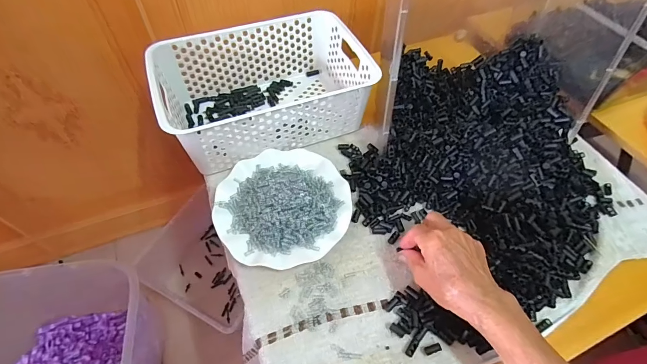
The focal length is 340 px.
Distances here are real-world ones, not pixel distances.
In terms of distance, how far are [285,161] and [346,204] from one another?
11.7 cm

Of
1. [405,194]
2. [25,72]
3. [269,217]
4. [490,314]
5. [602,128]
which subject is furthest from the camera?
[602,128]

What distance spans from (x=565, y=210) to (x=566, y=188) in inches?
1.29

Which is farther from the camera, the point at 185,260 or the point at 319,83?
the point at 185,260

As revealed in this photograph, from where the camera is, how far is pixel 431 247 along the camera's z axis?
1.200 ft

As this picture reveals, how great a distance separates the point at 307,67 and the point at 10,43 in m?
0.462

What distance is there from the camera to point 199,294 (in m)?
0.919

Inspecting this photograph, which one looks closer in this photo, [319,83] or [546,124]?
[546,124]

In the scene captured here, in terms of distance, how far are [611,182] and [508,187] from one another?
20.3 cm

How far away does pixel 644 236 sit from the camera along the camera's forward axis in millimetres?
471

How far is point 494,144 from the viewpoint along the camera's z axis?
1.552 feet

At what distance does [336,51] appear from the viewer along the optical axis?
0.595 meters

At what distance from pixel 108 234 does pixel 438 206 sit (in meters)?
0.929

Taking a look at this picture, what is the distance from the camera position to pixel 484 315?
1.072ft

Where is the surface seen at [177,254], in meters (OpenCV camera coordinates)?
(-0.395, 0.195, 0.913)

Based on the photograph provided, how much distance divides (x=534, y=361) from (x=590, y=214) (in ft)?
0.924

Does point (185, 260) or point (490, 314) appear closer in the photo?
point (490, 314)

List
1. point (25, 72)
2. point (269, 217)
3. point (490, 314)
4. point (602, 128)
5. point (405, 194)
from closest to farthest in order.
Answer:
point (490, 314) < point (269, 217) < point (405, 194) < point (25, 72) < point (602, 128)

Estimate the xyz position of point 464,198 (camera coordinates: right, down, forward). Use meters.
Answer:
(0.197, 0.023, 0.475)

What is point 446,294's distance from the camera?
1.144 feet

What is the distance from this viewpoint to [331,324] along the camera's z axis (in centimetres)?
39.7

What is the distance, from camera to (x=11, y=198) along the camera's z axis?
2.425ft

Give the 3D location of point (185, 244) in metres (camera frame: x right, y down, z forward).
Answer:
(-0.376, 0.171, 0.926)
